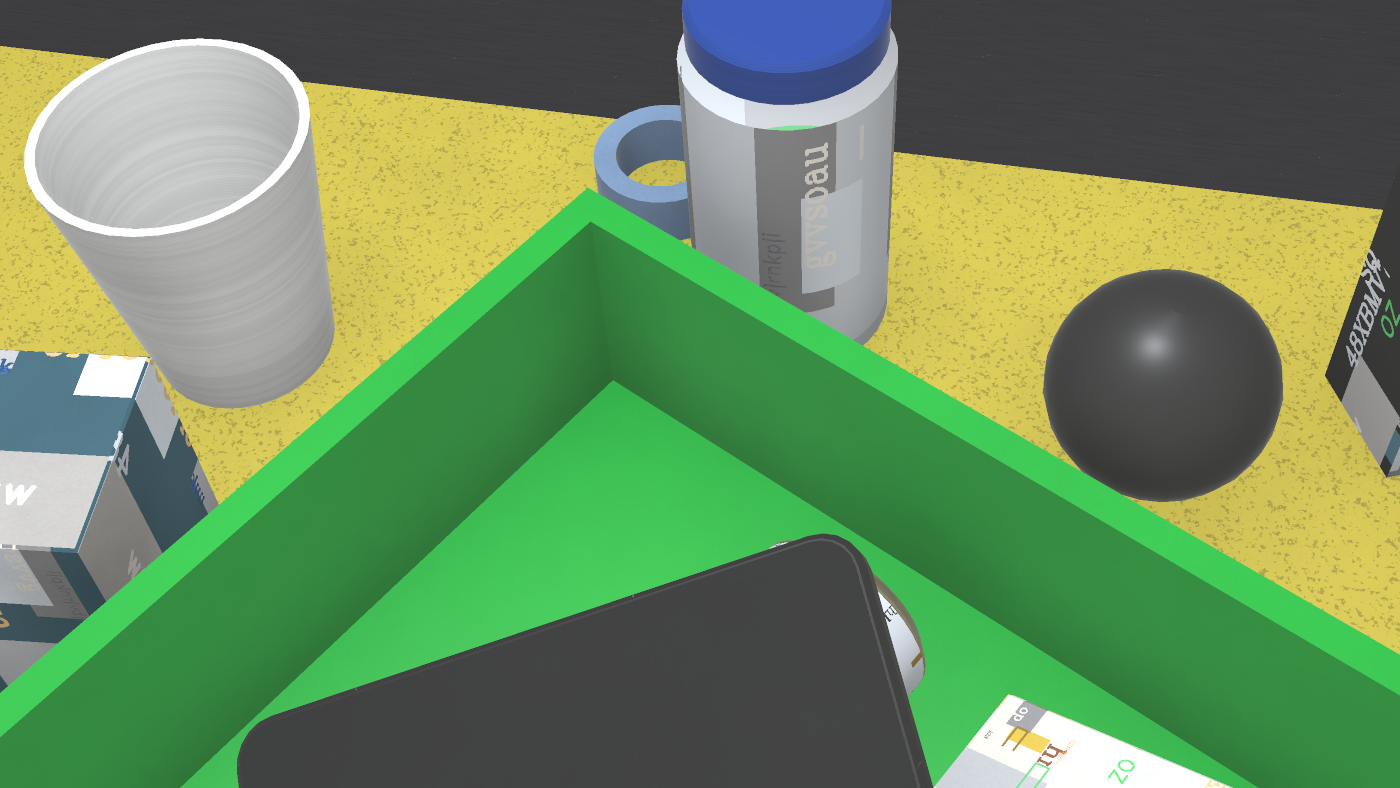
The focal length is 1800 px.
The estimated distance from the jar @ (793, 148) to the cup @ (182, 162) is 20.5 cm.
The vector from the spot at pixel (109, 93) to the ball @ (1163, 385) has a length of 32.0 cm.
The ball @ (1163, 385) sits 48.3 cm from the camera.
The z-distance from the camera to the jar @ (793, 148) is 48.7 cm.
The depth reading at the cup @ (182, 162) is 56.7 cm.
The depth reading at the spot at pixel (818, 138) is 48.5 cm.
